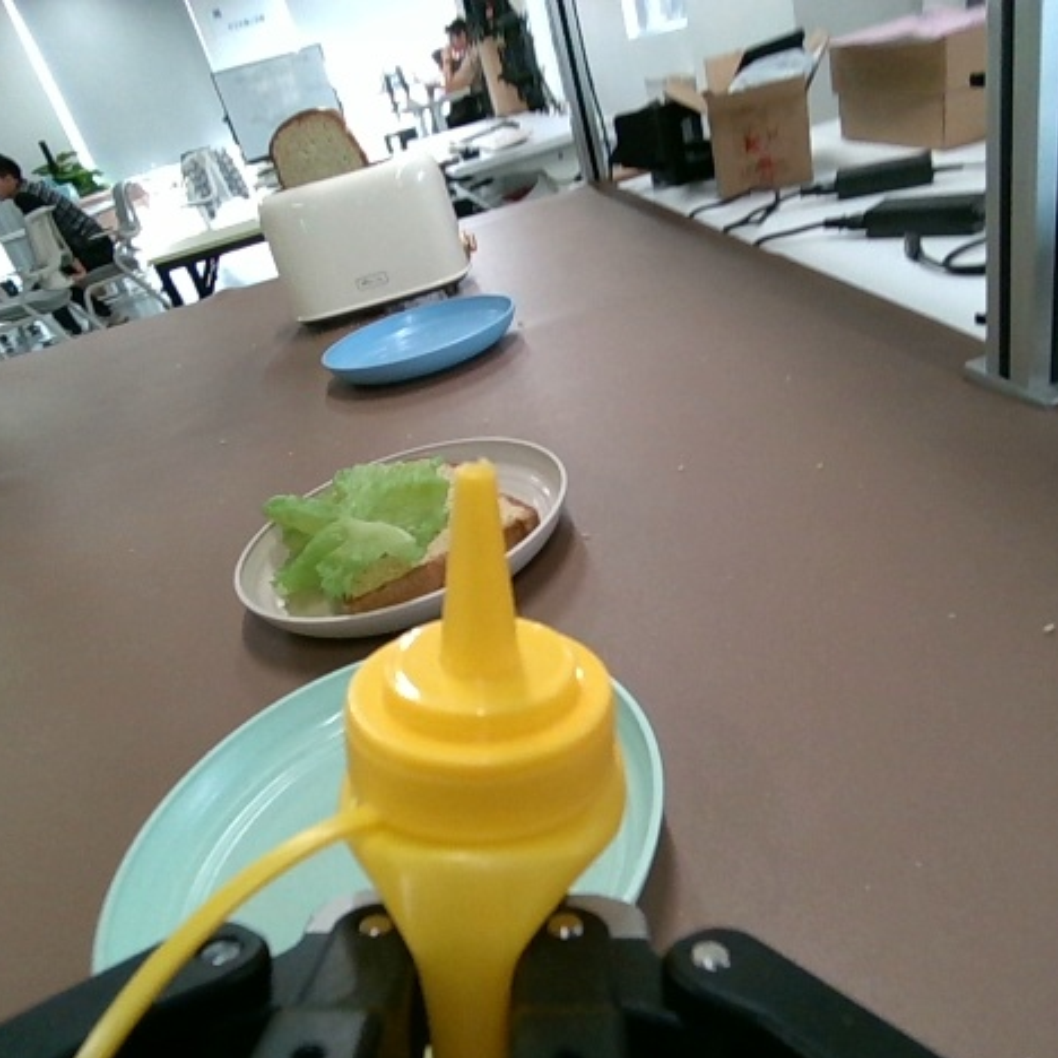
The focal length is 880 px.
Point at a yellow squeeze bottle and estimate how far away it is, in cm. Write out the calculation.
Pixel: (487, 767)
Edges: (349, 774), (622, 774)
Span in the image = 622 - 349 = 273 px
True span ≈ 3.5 cm
Depth = focal length · true span / span in the image = 880 · 3.5 / 273 = 11.3 cm
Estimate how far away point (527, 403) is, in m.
0.692
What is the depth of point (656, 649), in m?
0.387
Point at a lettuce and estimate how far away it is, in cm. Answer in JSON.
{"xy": [331, 525], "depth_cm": 47.8}
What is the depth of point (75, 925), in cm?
33.1
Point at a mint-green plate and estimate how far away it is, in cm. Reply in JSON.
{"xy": [270, 781], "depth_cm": 35.7}
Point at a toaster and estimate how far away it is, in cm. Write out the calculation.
Pixel: (360, 238)
Edges: (277, 264), (453, 212)
Span in the image = √((453 - 277)² + (264 - 212)²) = 184 px
True span ≈ 22.4 cm
Depth = focal length · true span / span in the image = 880 · 22.4 / 184 = 107.1 cm
